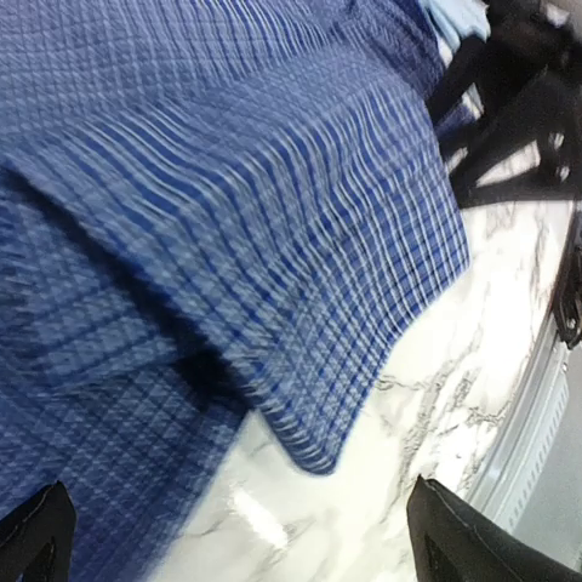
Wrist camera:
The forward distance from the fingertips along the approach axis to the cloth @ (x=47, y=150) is 60 mm.
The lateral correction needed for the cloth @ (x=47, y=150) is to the left.
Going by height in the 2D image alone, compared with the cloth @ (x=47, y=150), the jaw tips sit lower.
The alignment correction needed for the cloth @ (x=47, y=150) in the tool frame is 60 mm to the left and 82 mm up.
